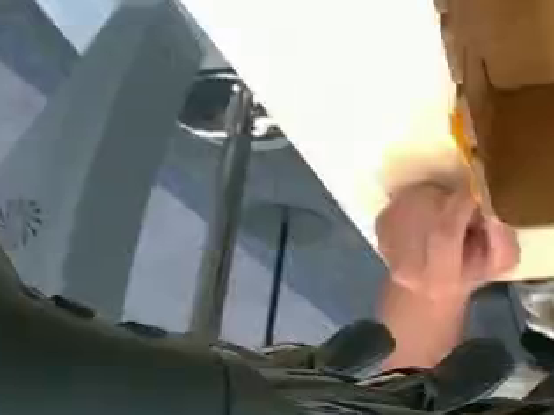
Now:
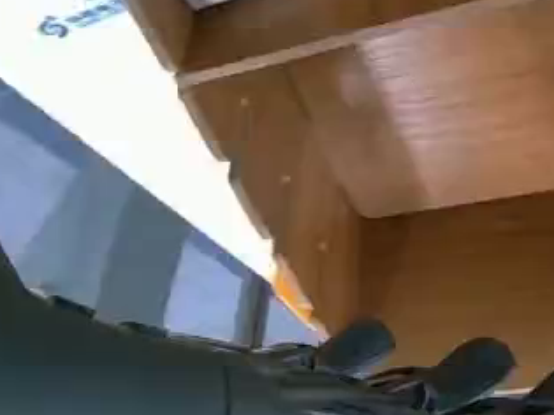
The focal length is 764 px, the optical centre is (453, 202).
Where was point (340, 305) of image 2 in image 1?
[485, 153]
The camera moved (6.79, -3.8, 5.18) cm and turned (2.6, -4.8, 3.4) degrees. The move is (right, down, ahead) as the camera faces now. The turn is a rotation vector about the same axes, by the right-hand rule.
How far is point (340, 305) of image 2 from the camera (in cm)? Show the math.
Same point in image 1: (485, 153)
Lens distortion: small
Corrected for the turn = (485, 153) rotated by (-2.6, 4.8, -3.4) degrees = (547, 184)
Parallax in x = 547 - 340 = 207 px
Pixels from centre = 547 - 453 = 94 px
Depth = (focal length * move right - pixels from centre * move ahead) / parallax = (764 * 6.79 - 94 * 5.18) / 207 = (5187.56 - 486.92) / 207 = 4700.64 / 207 = 22.7 cm
